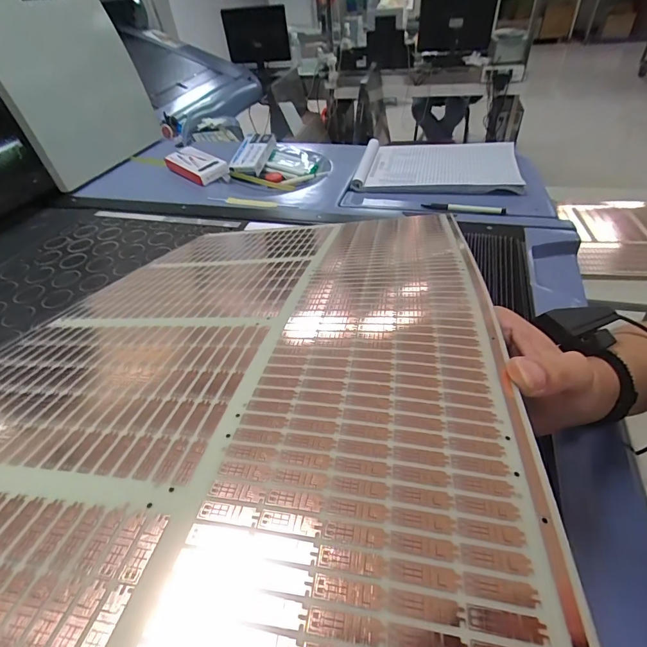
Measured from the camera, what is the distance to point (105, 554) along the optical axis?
4.95 inches

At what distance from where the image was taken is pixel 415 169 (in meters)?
0.77

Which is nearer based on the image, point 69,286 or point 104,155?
point 69,286

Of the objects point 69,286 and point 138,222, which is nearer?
point 69,286

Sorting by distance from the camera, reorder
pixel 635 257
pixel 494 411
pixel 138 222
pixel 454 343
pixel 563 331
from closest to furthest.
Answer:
pixel 494 411 → pixel 454 343 → pixel 563 331 → pixel 138 222 → pixel 635 257

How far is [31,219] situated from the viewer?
77.0 centimetres

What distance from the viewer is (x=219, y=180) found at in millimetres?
842

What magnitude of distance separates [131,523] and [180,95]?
2.08 metres

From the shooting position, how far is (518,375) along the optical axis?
18.3 centimetres

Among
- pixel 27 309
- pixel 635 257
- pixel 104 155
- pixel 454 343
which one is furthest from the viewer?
pixel 104 155

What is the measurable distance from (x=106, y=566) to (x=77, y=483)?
0.133ft

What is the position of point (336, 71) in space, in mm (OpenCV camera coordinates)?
(79, -1591, 2399)

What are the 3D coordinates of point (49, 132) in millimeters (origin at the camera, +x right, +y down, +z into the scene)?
(-630, -440, 875)

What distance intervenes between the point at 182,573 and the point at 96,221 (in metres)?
0.77

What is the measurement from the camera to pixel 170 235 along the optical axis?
2.176 ft

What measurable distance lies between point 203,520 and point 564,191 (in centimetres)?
135.5

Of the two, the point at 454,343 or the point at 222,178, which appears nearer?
the point at 454,343

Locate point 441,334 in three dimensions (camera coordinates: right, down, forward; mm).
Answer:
(66, 6, 213)

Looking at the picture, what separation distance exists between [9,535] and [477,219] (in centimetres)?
64.5

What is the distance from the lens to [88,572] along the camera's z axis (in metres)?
0.12

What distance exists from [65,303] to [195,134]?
3.959ft

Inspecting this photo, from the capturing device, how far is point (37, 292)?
0.57 m

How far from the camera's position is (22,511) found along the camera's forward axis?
140 mm
